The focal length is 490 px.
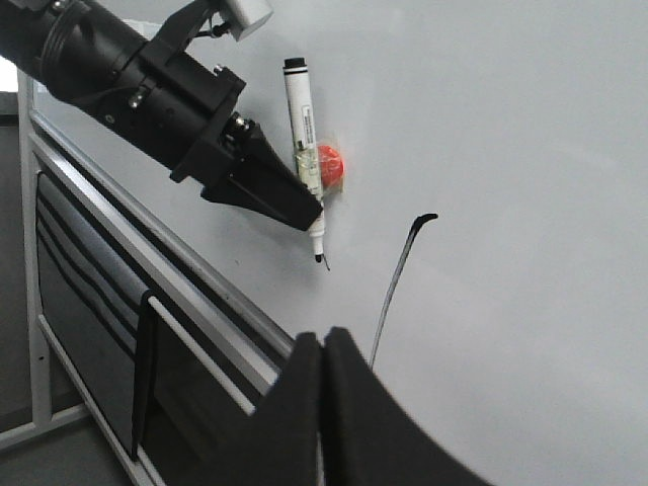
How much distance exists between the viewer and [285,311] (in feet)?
1.33

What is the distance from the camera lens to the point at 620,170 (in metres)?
0.21

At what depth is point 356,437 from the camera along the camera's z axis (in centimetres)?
7.1

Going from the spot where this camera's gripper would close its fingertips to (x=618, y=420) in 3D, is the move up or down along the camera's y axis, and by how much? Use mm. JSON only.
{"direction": "down", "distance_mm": 56}

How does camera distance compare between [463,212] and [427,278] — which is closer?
[463,212]

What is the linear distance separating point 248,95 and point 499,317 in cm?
25.2

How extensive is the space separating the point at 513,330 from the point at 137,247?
1.484ft

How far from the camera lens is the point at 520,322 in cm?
25.8

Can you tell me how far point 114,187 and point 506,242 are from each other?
19.61 inches

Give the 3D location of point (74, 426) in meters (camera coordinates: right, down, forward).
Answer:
(-0.613, 0.470, 1.209)

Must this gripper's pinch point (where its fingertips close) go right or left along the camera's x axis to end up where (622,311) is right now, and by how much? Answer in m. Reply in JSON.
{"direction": "right", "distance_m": 0.130}

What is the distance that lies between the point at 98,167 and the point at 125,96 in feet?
1.39

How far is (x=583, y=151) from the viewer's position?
0.22 metres

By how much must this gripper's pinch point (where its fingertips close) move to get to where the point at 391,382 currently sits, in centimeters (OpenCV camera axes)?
(4.2, 6.8, 21.5)

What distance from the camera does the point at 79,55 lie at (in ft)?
0.85

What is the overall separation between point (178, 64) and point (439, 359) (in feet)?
0.75

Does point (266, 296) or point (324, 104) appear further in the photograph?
point (266, 296)

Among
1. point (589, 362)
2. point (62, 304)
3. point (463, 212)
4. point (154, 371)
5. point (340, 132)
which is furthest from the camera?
point (62, 304)

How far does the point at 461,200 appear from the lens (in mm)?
271

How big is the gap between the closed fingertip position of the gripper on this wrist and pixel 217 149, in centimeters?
16.0

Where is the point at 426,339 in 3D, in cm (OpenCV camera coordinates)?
(6.0, 6.6, 30.4)

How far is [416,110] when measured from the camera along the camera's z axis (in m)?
0.28

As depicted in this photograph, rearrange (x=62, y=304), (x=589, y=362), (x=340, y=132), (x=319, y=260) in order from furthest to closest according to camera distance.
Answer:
1. (x=62, y=304)
2. (x=319, y=260)
3. (x=340, y=132)
4. (x=589, y=362)

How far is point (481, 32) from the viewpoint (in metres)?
0.25

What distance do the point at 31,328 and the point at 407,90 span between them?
100.8 cm

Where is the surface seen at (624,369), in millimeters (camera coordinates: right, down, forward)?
(134, 62, 226)

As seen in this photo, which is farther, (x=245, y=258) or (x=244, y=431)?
(x=245, y=258)
